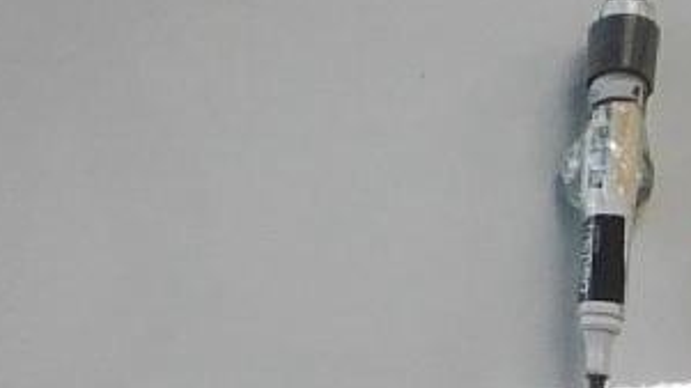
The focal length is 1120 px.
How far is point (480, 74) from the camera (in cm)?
39.0
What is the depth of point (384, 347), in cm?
37.5
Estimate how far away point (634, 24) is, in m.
0.35
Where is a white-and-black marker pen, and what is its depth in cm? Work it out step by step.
Pixel: (609, 164)
Endpoints: (566, 184), (643, 199)
Apparent size = √((643 − 566)² + (199 − 184)²) = 78 px
Physical size ≈ 2.5 cm
Depth = focal length × physical size ÷ apparent size = 1120 × 2.5 ÷ 78 = 35.9 cm
